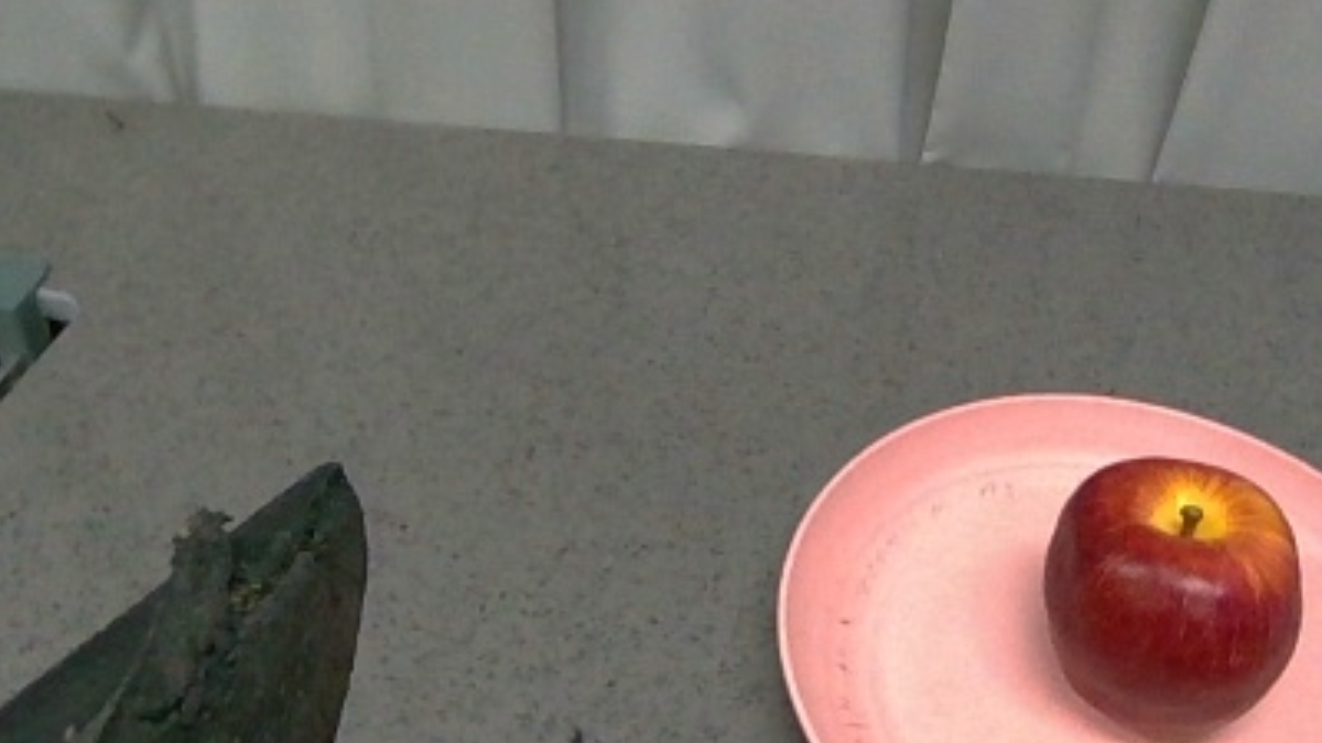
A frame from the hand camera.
A vertical line starts at the photo's centre and slides sideways. To cross the apple before reaching a side edge, which way should it slide, left or right?
right
If I poke the apple on its right side, will it slide toward the centre of the photo?
yes
